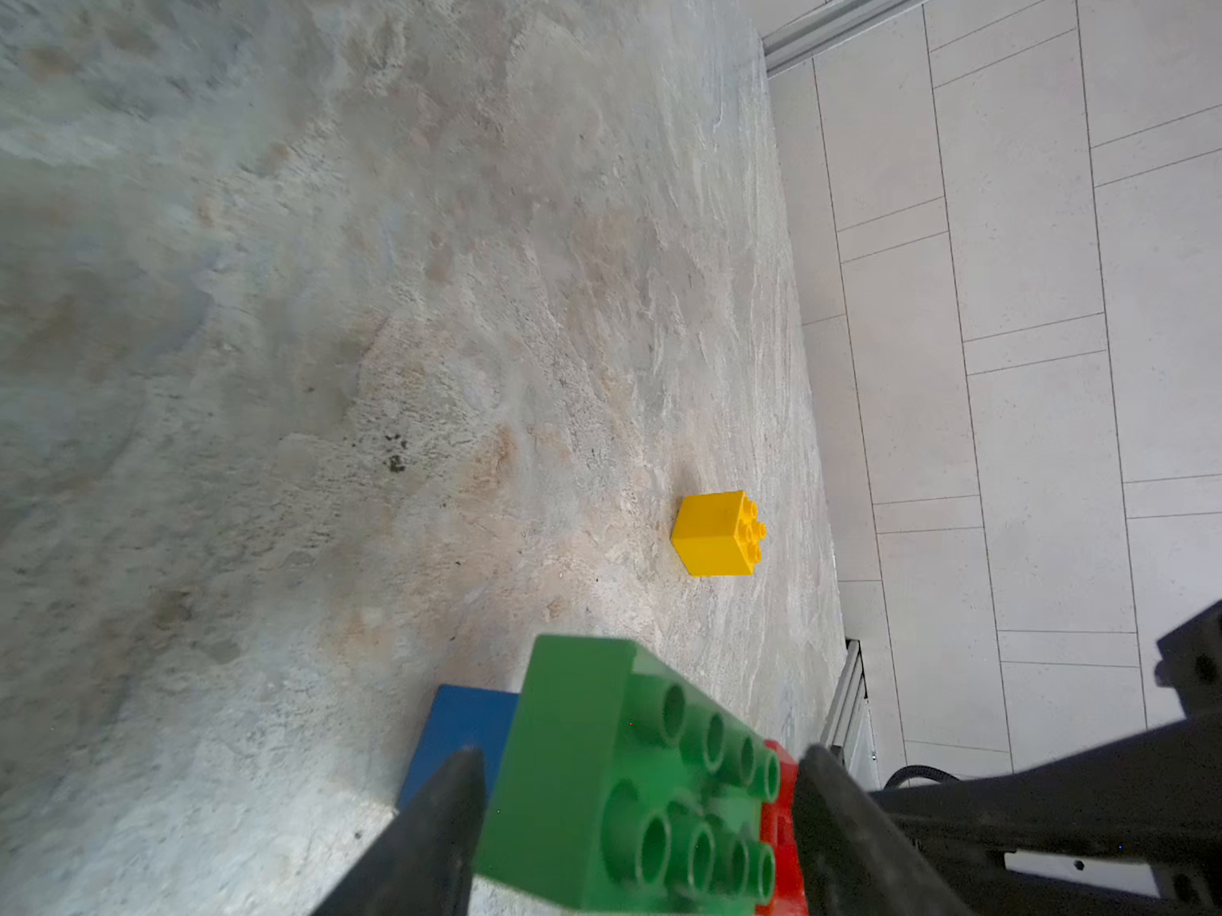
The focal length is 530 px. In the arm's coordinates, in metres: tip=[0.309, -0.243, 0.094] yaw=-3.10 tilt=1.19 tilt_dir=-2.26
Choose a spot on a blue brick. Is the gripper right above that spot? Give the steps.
Blue brick: at (469, 721)
Going straight down, the gripper lands at: (639, 765)
Gap right in the picture ≈ 0.019 m, ignoring height (the point only appears left of the landing spot because of the viewpoint)
Gap up in the picture ≈ 0.000 m
Picture right, in the arm's axes = (cos(yaw), sin(yaw)) = (cos(-3.10), sin(-3.10)) = (-0.999, -0.042)
Picture up, in the arm's axes = (-sin(yaw), cos(yaw)) = (0.042, -0.999)
Move = gap right × picture right + gap up × picture up = 0.019 × (-0.999, -0.042) + 0.000 × (0.042, -0.999) = (-0.019, -0.001) m
New position = tip + move = (0.309, -0.243) + (-0.019, -0.001) = (0.290, -0.244) m
Length of the move = √((-0.019)² + (-0.001)²) = 0.019 m
Lined up (within 0.02 m)? 0.019 < 0.02, so yes
